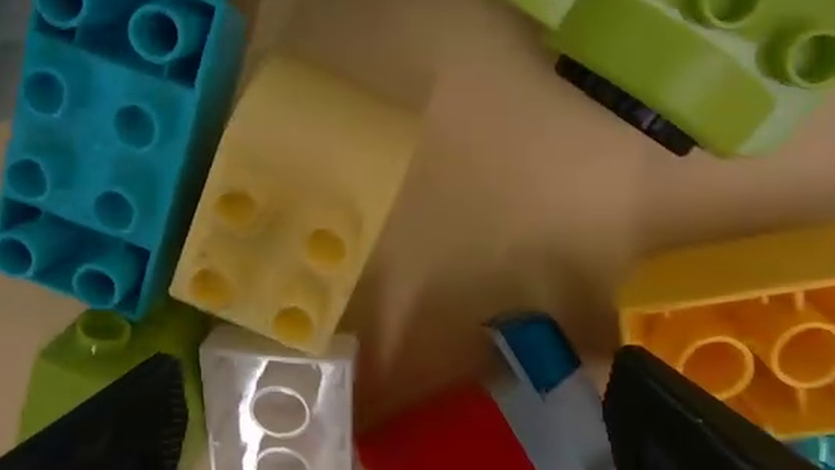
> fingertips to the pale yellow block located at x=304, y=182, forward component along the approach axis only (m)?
0.024 metres
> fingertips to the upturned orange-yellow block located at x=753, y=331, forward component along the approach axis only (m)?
0.015 metres
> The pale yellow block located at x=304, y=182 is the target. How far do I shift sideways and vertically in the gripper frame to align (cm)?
left: 1.6 centimetres and up: 2.4 centimetres
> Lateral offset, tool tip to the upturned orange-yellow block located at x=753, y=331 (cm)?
right: 6.8 centimetres
